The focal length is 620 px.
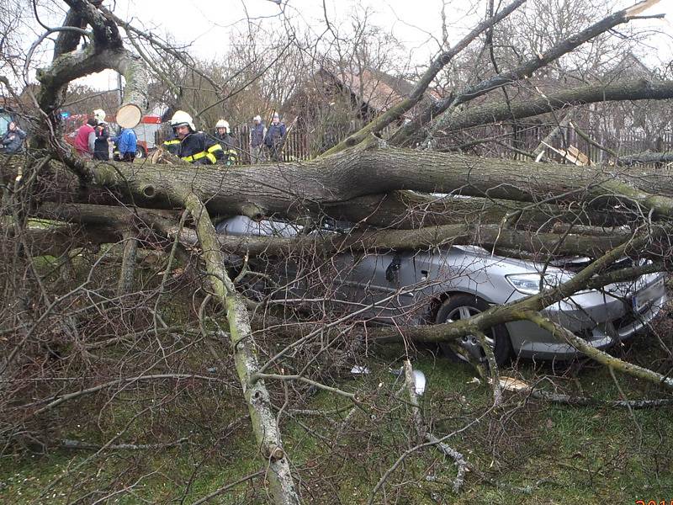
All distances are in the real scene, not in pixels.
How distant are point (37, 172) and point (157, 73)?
5.12 feet

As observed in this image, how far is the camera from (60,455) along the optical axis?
3725 mm

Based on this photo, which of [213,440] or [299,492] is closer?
[299,492]

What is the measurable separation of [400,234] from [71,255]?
106 inches

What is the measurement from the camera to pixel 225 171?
4.98 meters

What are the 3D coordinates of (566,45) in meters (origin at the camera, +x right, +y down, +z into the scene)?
(2.11, -1.90, 5.65)

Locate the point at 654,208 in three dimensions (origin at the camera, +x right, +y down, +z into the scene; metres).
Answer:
(1.92, -0.27, 3.72)

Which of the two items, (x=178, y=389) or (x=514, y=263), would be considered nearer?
(x=178, y=389)

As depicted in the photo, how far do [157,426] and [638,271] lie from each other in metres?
3.26

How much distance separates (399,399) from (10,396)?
6.95 feet

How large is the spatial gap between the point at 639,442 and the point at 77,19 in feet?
18.4

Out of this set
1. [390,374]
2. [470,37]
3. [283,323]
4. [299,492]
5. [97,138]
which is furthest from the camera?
[97,138]

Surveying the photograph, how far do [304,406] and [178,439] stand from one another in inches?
30.8

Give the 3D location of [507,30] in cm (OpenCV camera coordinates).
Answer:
(215, -279, 775)

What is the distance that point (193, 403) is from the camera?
3.65 metres

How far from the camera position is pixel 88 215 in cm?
527

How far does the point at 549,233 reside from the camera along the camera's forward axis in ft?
15.3

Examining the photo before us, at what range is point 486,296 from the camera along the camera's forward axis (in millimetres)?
4824

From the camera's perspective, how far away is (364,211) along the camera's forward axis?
507cm

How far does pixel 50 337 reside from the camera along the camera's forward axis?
363 cm

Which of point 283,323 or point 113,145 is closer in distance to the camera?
point 283,323

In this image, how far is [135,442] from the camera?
367 centimetres

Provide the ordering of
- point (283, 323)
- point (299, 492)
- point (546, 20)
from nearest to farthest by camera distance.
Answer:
1. point (299, 492)
2. point (283, 323)
3. point (546, 20)
